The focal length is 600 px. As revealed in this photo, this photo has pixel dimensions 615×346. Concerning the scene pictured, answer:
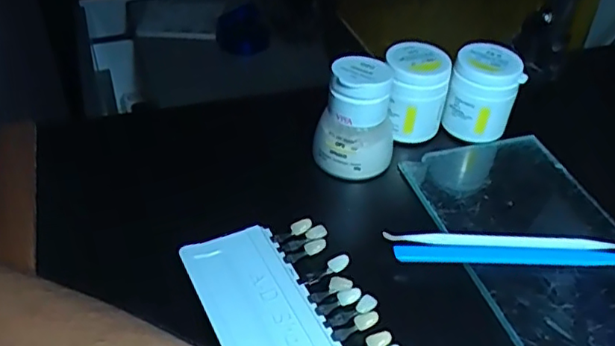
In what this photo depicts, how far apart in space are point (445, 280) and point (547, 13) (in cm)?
21.8

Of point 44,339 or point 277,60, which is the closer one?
point 44,339

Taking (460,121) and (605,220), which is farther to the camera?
(460,121)

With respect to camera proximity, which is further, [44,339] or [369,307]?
[369,307]

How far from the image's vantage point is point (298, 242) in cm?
32.1

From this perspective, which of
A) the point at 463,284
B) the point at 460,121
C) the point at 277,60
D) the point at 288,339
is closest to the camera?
the point at 288,339

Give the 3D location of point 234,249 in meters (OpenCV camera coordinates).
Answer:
(-0.038, 0.040, 0.313)

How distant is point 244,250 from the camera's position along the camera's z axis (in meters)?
0.312

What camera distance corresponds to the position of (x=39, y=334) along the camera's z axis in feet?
0.635

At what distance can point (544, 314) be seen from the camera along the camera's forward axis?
0.970ft

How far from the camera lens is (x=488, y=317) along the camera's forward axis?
0.949 feet

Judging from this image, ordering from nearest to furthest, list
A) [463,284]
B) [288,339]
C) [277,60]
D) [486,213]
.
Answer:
[288,339] → [463,284] → [486,213] → [277,60]

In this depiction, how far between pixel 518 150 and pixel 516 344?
155 millimetres

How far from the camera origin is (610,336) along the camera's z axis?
0.288 metres

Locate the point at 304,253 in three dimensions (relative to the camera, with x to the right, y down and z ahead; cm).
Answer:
(-0.1, 4.3, 31.7)

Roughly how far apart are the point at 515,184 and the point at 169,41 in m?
0.633

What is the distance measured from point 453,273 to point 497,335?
40 millimetres

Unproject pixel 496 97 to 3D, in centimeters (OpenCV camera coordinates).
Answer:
(11.8, -4.7, 37.2)

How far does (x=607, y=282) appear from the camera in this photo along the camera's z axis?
12.27 inches

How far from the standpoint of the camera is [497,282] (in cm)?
30.9

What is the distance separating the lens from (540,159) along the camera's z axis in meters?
0.379

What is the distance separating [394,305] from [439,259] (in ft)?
0.131

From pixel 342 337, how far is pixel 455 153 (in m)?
0.164
